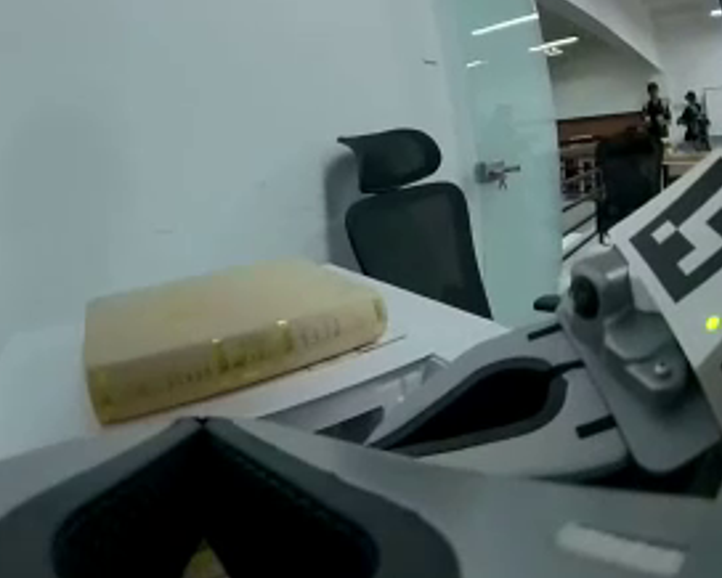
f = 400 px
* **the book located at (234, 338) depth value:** 0.252 m
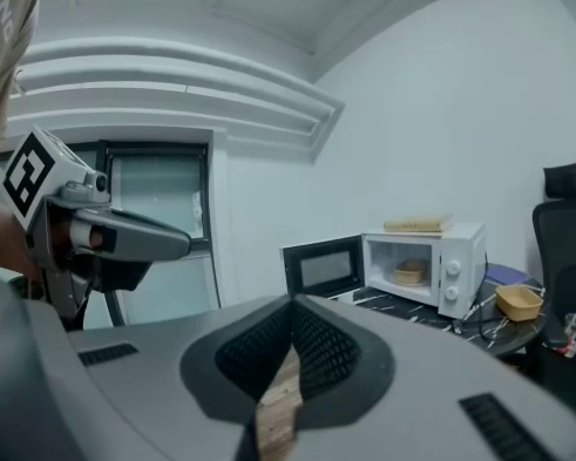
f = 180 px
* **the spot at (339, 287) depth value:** 0.716 m
